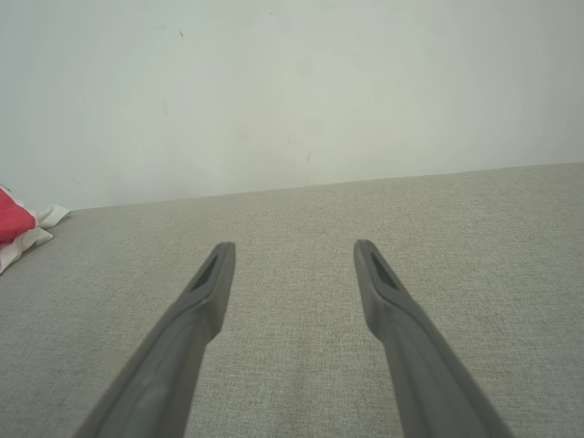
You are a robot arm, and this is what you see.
What's the depth to point (375, 370)? No need to be exact. Answer in a sentence.
The range from the camera to point (375, 370) is 18cm.
What's the depth to point (376, 174)? No need to be exact. Answer in a sentence.
The range from the camera to point (376, 174) is 59cm.
What's the depth to point (302, 146)? No need to be exact. Answer in a sentence.
The range from the camera to point (302, 146) is 60cm.
What's the depth to point (217, 157)? No need to be exact. Answer in a sentence.
The range from the camera to point (217, 157) is 65cm.
What's the depth to point (389, 78)? No need to be exact. Answer in a sentence.
The range from the camera to point (389, 78) is 51cm.
What's the depth to point (290, 272)? No need to be exact. Answer in a sentence.
The range from the camera to point (290, 272) is 27cm.
Give the depth of point (285, 224) relative to the camera. No need to be exact. Answer in a sentence.
From the lens, point (285, 224) is about 35cm away.
Compute the norm of the vector from point (302, 146) to point (290, 272). No need to be exact. Answer in a sentence.
Point (302, 146) and point (290, 272) are 38cm apart.
